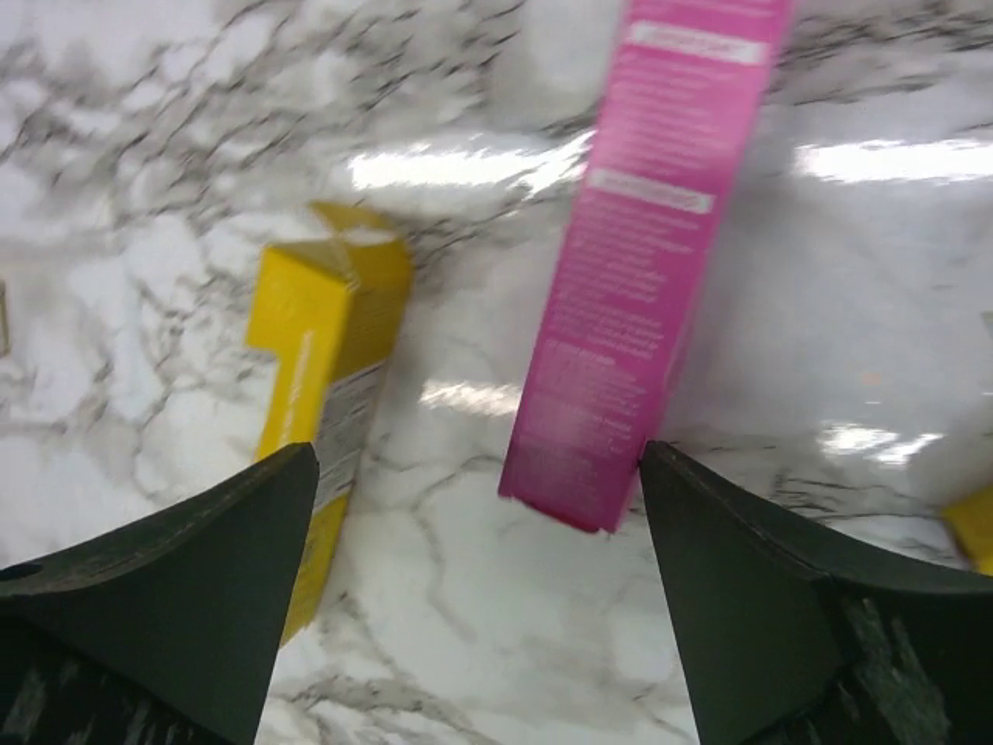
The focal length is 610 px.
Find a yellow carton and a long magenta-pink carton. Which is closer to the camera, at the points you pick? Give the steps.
Yellow carton: pixel (329, 295), depth: about 17.0 cm
Long magenta-pink carton: pixel (694, 61), depth: about 12.1 cm
Comparison: 12.1 < 17.0
Closer: long magenta-pink carton
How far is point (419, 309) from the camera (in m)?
0.203
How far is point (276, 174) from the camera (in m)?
0.212
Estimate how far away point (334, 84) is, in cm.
19.6
